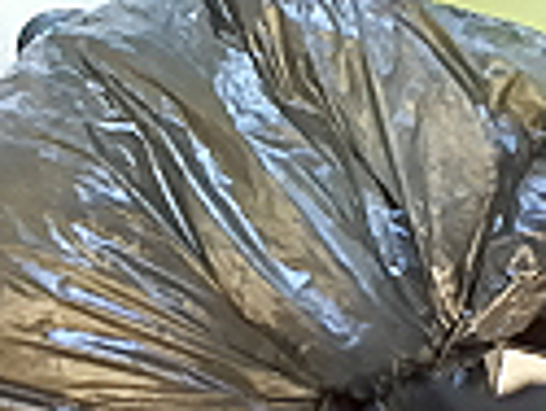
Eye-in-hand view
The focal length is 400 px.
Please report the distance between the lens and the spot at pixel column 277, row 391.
128 mm
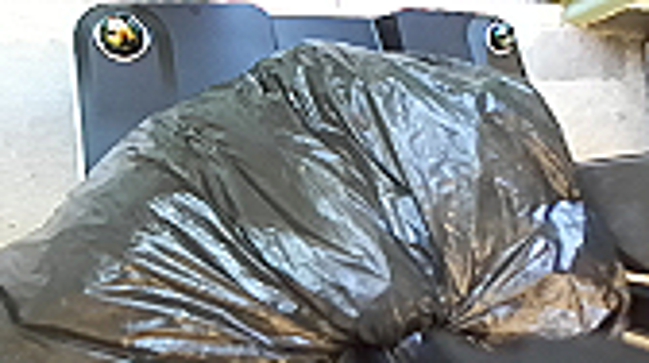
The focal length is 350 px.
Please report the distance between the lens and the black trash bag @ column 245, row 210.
132 mm
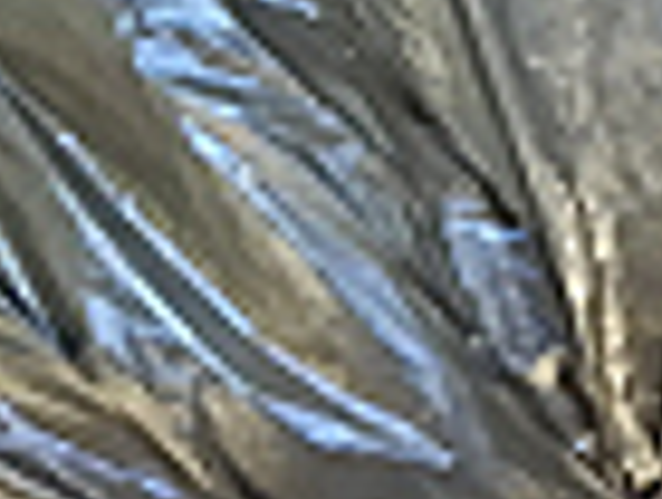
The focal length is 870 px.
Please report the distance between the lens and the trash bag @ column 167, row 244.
127 mm
